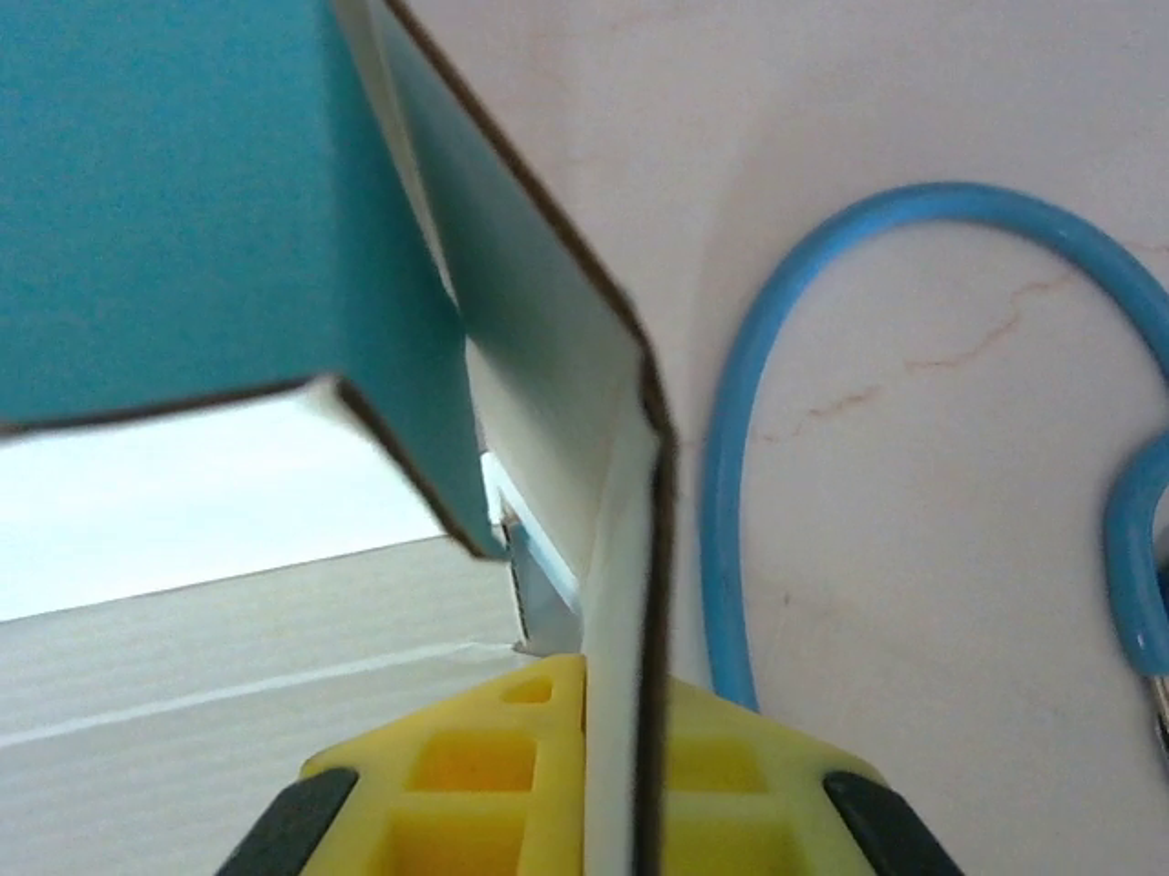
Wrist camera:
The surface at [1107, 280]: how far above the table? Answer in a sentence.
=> Its height is 0.0 centimeters.
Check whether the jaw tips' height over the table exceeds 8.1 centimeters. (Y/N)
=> N
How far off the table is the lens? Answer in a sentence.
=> It's 16.0 centimeters up.
